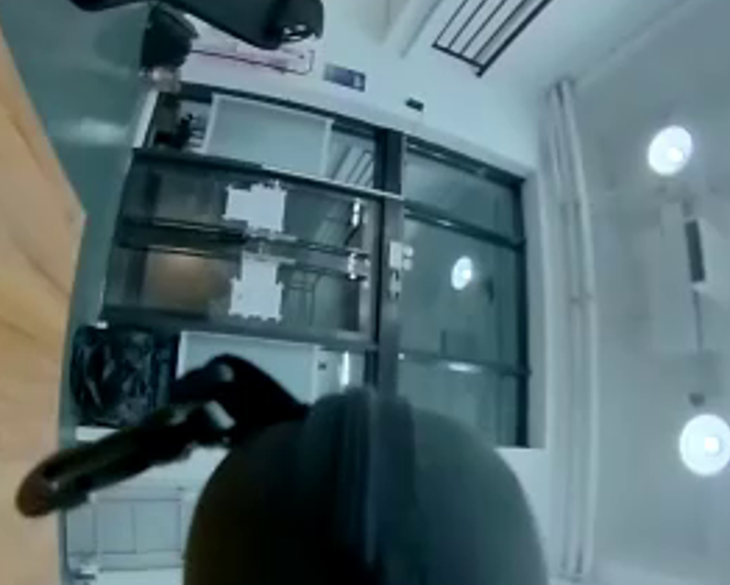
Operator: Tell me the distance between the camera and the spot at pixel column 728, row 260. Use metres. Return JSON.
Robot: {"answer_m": 2.95}
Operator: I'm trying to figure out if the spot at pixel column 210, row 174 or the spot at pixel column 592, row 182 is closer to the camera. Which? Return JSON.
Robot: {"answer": "spot at pixel column 210, row 174"}
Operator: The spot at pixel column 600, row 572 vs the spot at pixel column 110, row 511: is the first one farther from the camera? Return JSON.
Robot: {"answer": true}
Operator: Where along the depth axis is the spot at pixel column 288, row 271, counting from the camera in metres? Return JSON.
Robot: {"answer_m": 3.73}
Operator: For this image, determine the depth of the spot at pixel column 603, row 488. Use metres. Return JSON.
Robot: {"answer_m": 3.40}
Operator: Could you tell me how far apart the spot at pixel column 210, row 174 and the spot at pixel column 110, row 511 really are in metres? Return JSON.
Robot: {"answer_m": 2.85}
